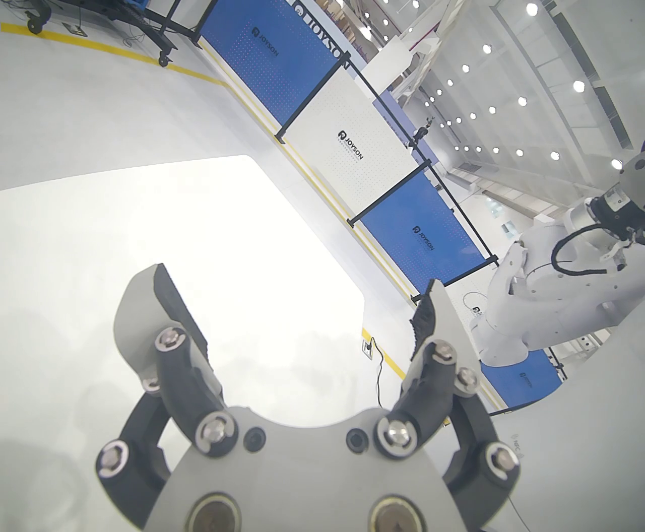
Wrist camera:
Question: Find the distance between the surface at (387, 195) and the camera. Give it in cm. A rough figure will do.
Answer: 300 centimeters

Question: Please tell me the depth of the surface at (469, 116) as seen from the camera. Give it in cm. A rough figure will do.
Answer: 577 centimeters

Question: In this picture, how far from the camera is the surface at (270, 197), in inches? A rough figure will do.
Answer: 27 inches

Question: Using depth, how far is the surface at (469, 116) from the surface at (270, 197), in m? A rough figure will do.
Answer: 7.50 meters

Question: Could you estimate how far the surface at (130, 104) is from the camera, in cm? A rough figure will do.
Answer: 141 centimeters

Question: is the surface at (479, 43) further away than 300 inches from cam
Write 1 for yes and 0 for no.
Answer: 0

